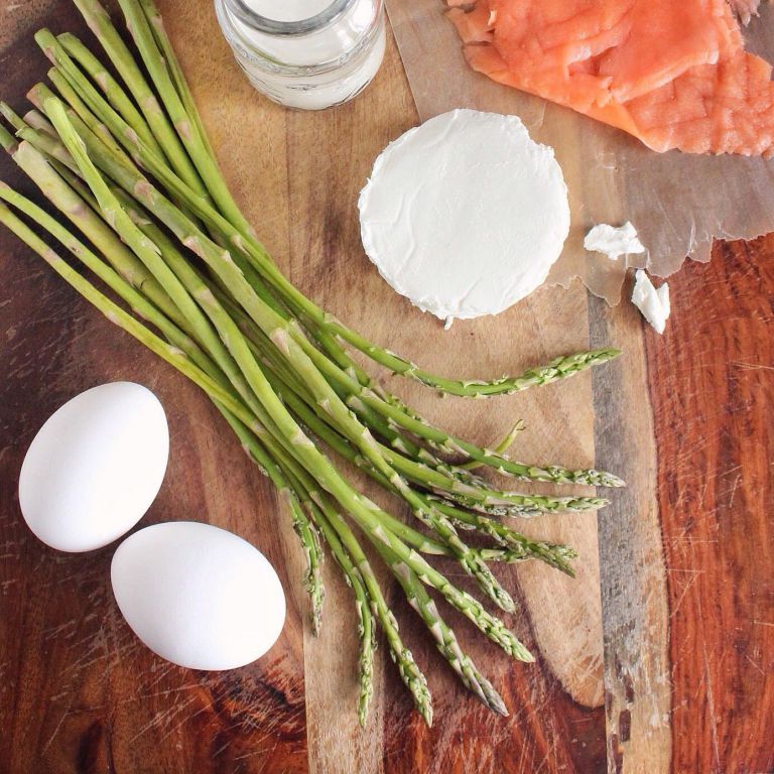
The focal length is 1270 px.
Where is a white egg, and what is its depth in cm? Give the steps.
Location: (199, 596)
Edges: (114, 555), (277, 634)
Apparent span = sqrt((277 - 114)**2 + (634 - 555)**2) = 181 px
Physical span ~ 5.7 cm
Depth = focal length * physical span / apparent span = 1270 * 5.7 / 181 = 40.0 cm
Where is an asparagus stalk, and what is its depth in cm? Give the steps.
Location: (355, 384)
Edges: (44, 41), (621, 485)
Apparent span = sqrt((621 - 44)**2 + (485 - 41)**2) = 728 px
Physical span ~ 24.0 cm
Depth = focal length * physical span / apparent span = 1270 * 24.0 / 728 = 41.9 cm
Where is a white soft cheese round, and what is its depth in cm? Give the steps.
Location: (466, 213)
Edges: (381, 273), (552, 150)
Apparent span = sqrt((552 - 381)**2 + (273 - 150)**2) = 211 px
Physical span ~ 7.2 cm
Depth = focal length * physical span / apparent span = 1270 * 7.2 / 211 = 43.3 cm
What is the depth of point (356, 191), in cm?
44.8
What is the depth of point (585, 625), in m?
0.433
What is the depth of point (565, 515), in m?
0.435
